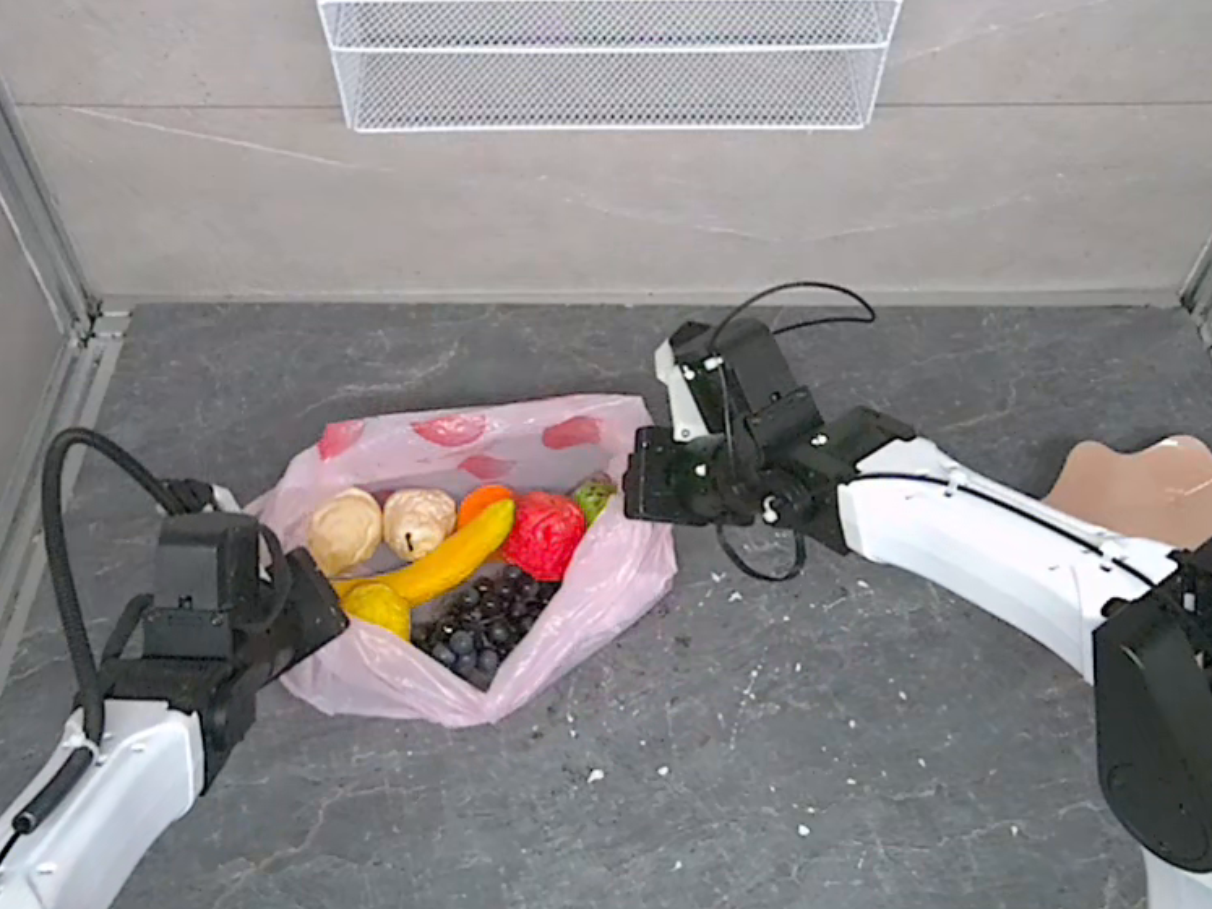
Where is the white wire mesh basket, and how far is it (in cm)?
(487, 47), 95.2 cm
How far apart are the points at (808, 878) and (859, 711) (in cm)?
14.3
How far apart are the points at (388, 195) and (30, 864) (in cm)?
78.9
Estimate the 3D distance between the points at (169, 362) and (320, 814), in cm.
51.0
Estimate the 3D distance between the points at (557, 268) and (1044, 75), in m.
0.501
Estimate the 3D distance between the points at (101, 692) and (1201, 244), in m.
1.121
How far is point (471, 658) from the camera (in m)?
0.932
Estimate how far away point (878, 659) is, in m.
0.978
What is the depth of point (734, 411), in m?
0.738
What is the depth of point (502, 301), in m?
1.230
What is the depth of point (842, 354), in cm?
119.9
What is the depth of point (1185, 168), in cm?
114.5
